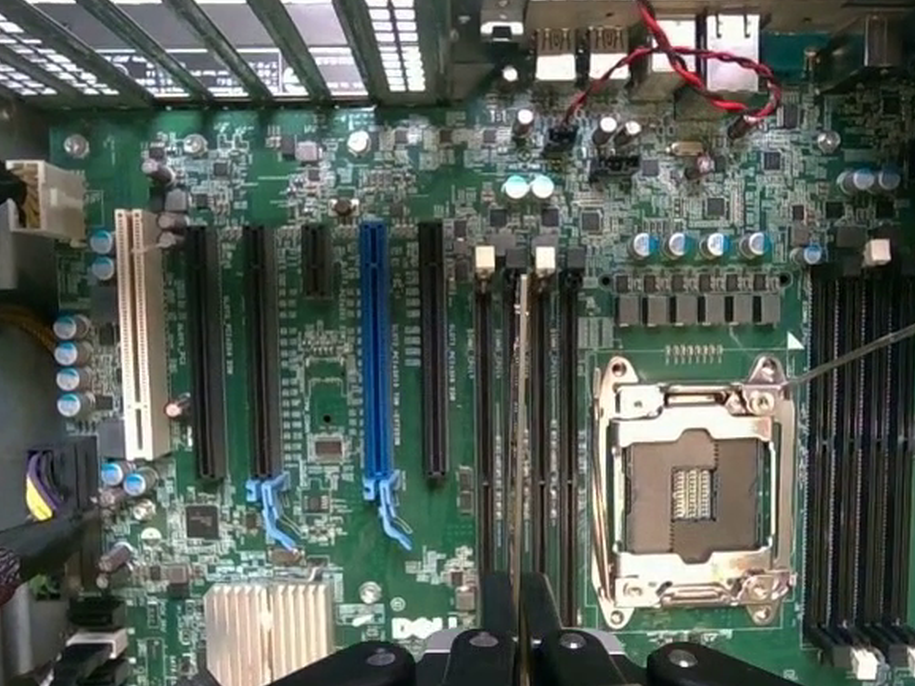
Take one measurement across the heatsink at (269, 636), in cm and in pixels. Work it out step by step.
Physical size ≈ 4.6 cm
Edge pixels: (207, 640), (333, 632)
Apparent size = √((333 - 207)² + (640 - 632)²) = 126 px
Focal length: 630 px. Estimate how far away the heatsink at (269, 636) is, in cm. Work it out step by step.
Depth = focal length × physical size / apparent size = 630 × 4.6 / 126 = 23.0 cm
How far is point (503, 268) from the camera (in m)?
0.227
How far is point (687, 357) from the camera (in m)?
0.233
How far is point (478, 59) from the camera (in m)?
0.222
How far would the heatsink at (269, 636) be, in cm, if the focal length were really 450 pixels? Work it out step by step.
Depth = focal length × physical size / apparent size = 450 × 4.6 / 126 = 16.4 cm
